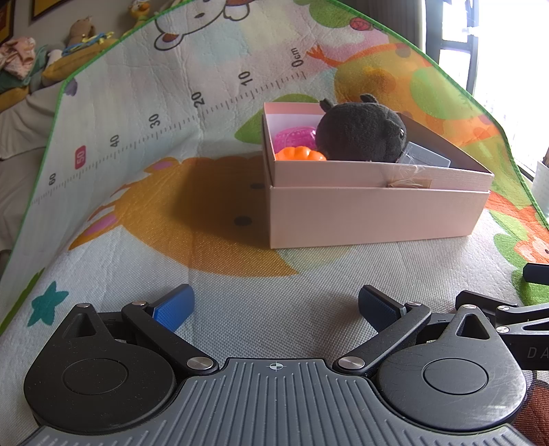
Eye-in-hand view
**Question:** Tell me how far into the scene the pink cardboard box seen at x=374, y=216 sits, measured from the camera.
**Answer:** It's 17.3 centimetres away.

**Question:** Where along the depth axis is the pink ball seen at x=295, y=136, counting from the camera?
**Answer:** Roughly 27.8 centimetres from the viewpoint.

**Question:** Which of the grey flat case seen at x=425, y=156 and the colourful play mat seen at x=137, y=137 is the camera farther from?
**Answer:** The colourful play mat is further away.

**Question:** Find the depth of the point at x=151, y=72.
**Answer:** Estimated at 41.7 centimetres.

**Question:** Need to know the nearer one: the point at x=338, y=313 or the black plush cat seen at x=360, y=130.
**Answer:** I'd say the point at x=338, y=313.

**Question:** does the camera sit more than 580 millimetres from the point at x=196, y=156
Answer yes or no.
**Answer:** No

